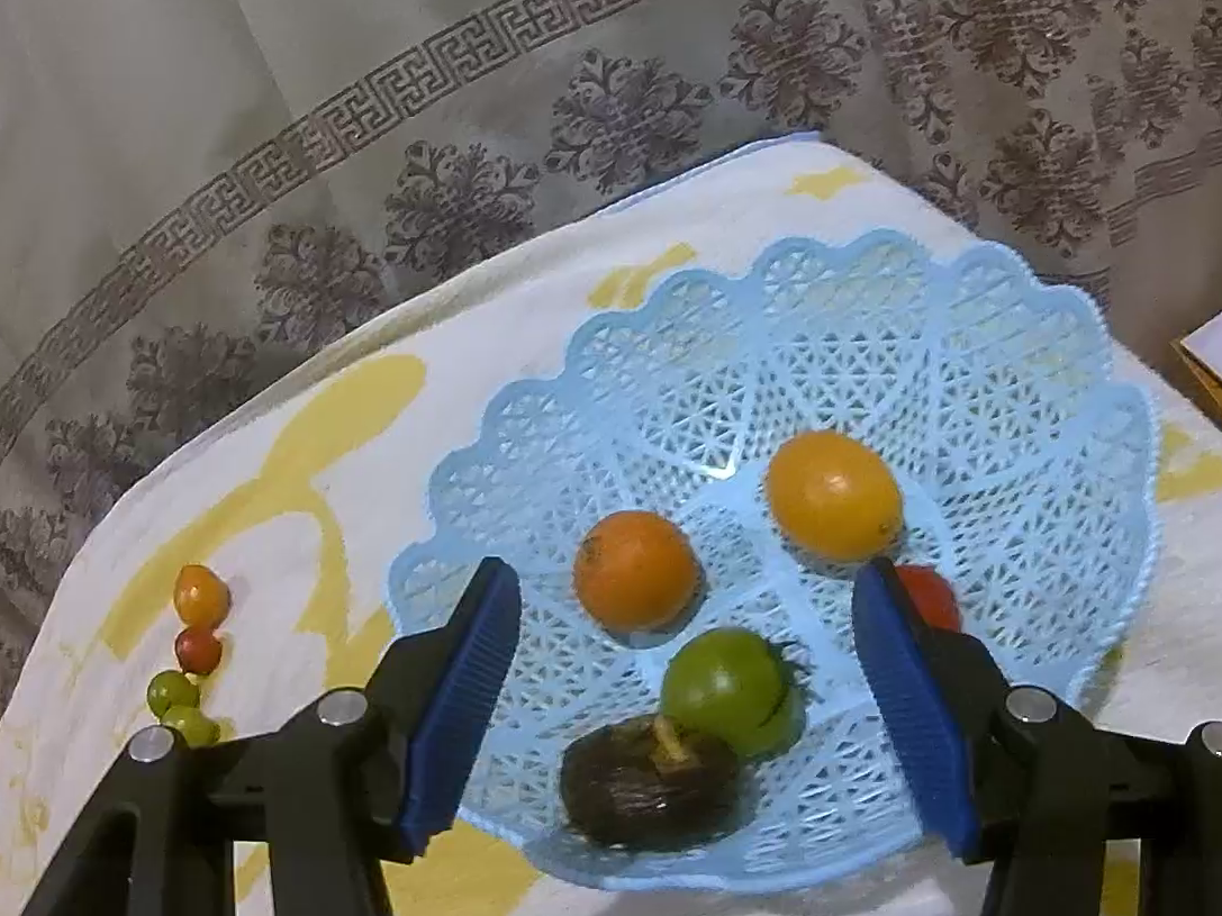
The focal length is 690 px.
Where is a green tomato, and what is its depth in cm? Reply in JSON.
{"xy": [729, 691], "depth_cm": 15.1}
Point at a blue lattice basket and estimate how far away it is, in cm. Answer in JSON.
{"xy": [914, 292], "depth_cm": 22.3}
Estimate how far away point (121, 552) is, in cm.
42.4
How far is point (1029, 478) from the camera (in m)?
0.18
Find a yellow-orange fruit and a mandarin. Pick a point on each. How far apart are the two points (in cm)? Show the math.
Yellow-orange fruit: at (835, 495), depth ≈ 18.5 cm
Mandarin: at (635, 570), depth ≈ 19.5 cm
Offset in the image plane ≈ 6.0 cm
Depth offset = 19.5 - 18.5 = 1.0 cm
Straight-line distance = √(offset in the image plane² + depth offset²) = √(6.0² + 1.0²) = 6.1 cm
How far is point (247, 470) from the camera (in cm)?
44.0
